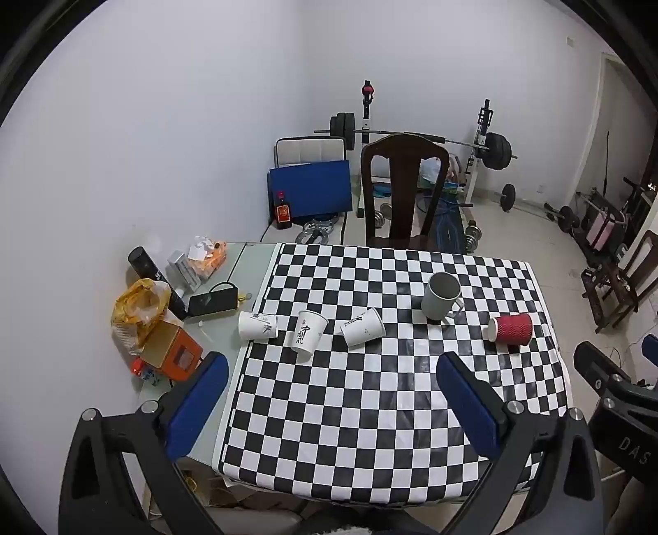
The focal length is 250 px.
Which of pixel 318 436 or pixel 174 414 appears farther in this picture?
pixel 318 436

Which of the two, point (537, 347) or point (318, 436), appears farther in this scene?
point (537, 347)

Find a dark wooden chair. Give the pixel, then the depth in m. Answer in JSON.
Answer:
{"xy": [405, 194], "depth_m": 1.096}

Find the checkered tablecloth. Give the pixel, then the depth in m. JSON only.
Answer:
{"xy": [370, 395], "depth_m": 0.484}

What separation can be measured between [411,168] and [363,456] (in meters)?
1.088

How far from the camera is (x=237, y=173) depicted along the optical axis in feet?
3.046

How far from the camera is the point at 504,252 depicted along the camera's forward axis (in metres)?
1.702

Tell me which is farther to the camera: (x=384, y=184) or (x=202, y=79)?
(x=384, y=184)

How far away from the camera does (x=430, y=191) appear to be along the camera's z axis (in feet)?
6.160

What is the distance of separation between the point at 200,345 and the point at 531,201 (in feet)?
10.385

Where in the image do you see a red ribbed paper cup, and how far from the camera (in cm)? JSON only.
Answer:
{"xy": [511, 328], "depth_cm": 48.1}

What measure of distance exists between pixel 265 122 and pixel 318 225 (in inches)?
24.50

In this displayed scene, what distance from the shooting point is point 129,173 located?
0.417 meters

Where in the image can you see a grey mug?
(441, 295)

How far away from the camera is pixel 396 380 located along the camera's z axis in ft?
1.643

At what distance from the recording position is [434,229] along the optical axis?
1.676 m

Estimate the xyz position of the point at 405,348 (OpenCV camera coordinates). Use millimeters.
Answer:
(171, 160, 548)

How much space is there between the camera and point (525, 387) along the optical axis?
43.6 centimetres

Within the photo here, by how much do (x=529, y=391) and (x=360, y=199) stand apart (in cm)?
201.8

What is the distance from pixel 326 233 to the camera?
49.59 inches

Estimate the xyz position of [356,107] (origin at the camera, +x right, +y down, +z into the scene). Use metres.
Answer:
(0.220, -1.462, 1.799)
